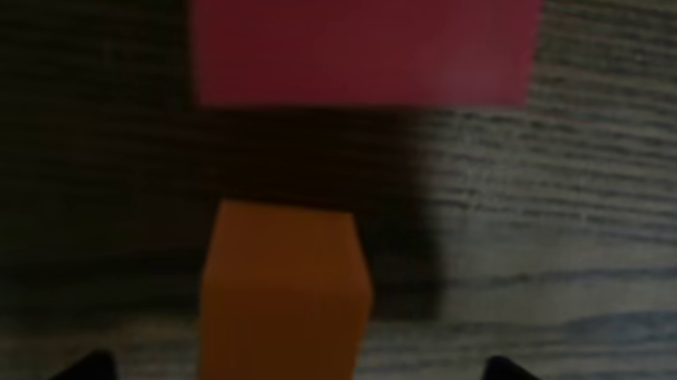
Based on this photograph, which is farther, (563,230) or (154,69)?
(563,230)

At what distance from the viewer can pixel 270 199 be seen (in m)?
0.099

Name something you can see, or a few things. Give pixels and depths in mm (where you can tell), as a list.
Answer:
- orange cube [278, 305]: 77 mm
- red cube [369, 2]

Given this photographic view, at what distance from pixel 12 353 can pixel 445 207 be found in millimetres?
97

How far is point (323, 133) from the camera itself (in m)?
0.095

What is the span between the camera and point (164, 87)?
3.49 inches

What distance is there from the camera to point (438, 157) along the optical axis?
0.327 ft

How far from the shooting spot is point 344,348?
0.080 m

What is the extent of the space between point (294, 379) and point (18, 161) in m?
0.063

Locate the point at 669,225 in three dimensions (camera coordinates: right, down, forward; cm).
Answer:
(6.7, 0.7, 11.2)

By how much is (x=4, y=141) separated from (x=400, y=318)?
8.5 centimetres

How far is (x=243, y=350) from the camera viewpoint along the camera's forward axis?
0.080 meters

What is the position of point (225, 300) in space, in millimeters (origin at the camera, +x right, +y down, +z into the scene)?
(-17, 16, 76)

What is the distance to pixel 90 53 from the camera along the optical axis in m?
0.085

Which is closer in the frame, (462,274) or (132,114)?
(132,114)

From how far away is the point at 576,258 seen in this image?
11.2cm

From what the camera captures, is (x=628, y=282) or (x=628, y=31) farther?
(x=628, y=282)

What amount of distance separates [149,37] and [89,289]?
0.173ft
